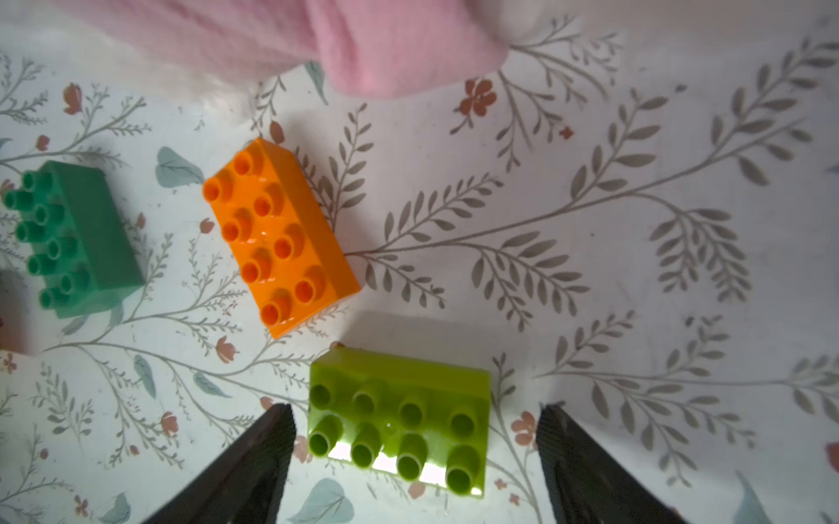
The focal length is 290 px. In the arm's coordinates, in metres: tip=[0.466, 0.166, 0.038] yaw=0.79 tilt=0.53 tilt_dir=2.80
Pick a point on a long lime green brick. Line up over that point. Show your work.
Long lime green brick: pixel (397, 413)
Where the gripper would land: (419, 421)
Gap right in the image ~ -0.007 m
Gap up in the image ~ 0.001 m
Image right, in the arm's axes = (cos(yaw), sin(yaw)) = (cos(0.79), sin(0.79)) = (0.704, 0.710)
Image up, in the arm's axes = (-sin(yaw), cos(yaw)) = (-0.710, 0.704)
Move = gap right * image right + gap up * image up = -0.007 * (0.704, 0.710) + 0.001 * (-0.710, 0.704) = (-0.006, -0.004) m
Target = tip + move = (0.466, 0.166) + (-0.006, -0.004) = (0.460, 0.162) m
Distance to move = sqrt((-0.006)**2 + (-0.004)**2) = 0.007 m
Lined up already (within 0.02 m)? 0.007 < 0.02, so yes
